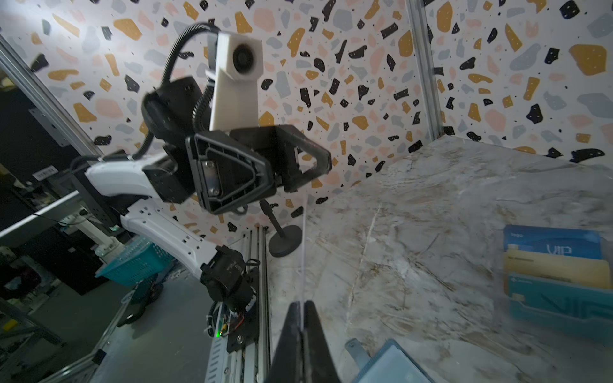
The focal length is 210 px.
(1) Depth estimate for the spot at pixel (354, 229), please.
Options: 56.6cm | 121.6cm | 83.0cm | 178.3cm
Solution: 56.6cm
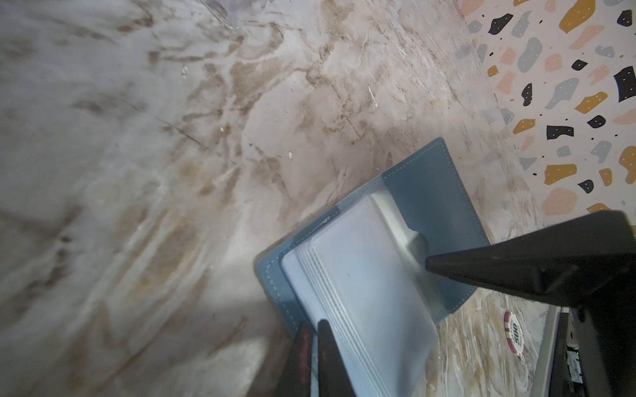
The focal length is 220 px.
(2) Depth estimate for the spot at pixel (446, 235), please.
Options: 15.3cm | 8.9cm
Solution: 15.3cm
